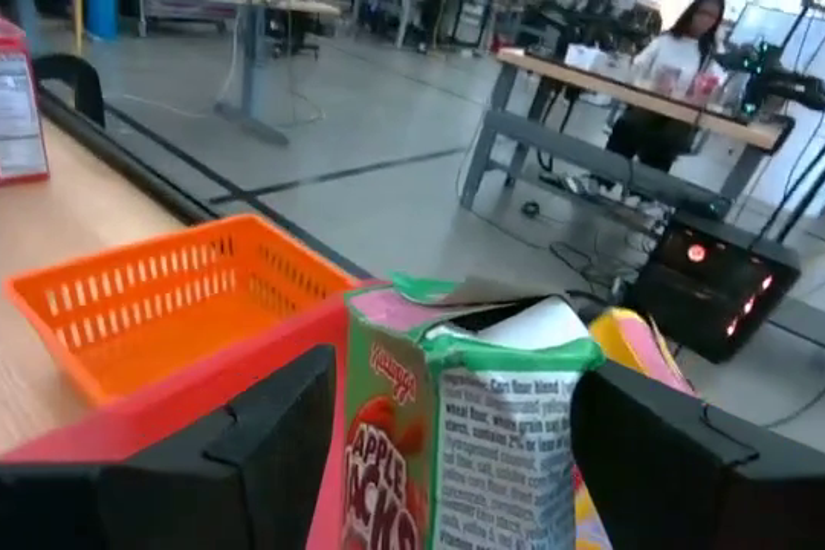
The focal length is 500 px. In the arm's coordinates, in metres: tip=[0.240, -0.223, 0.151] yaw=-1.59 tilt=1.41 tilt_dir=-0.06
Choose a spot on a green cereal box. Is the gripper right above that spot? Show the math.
Green cereal box: pixel (472, 350)
Where the gripper would land: (442, 362)
Gap right in the picture: about -0.003 m
Gap up in the picture: about -0.022 m (as if seen from straight overhead; perspective puts the point's pixel above the landing spot)
Picture right, in the arm's axes = (cos(yaw), sin(yaw)) = (cos(-1.59), sin(-1.59)) = (-0.019, -1.000)
Picture up, in the arm's axes = (-sin(yaw), cos(yaw)) = (1.000, -0.019)
Move = gap right * picture right + gap up * picture up = -0.003 * (-0.019, -1.000) + (-0.022) * (1.000, -0.019) = (-0.022, 0.003) m
New position = tip + move = (0.240, -0.223) + (-0.022, 0.003) = (0.218, -0.220) m
Distance to move = sqrt((-0.022)^2 + 0.003^2) = 0.022 m
Lined up (within 0.02 m)? 0.022 >= 0.02, so no
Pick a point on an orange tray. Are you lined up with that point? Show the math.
Orange tray: pixel (133, 310)
Where the gripper would land: (442, 362)
Gap right in the picture: about -0.146 m
Gap up in the picture: about 0.163 m
Picture right, in the arm's axes = (cos(yaw), sin(yaw)) = (cos(-1.59), sin(-1.59)) = (-0.019, -1.000)
Picture up, in the arm's axes = (-sin(yaw), cos(yaw)) = (1.000, -0.019)
Move = gap right * picture right + gap up * picture up = -0.146 * (-0.019, -1.000) + 0.163 * (1.000, -0.019) = (0.166, 0.143) m
New position = tip + move = (0.240, -0.223) + (0.166, 0.143) = (0.406, -0.080) m
Distance to move = sqrt(0.166^2 + 0.143^2) = 0.219 m
Lined up (within 0.02 m)? 0.219 >= 0.02, so no
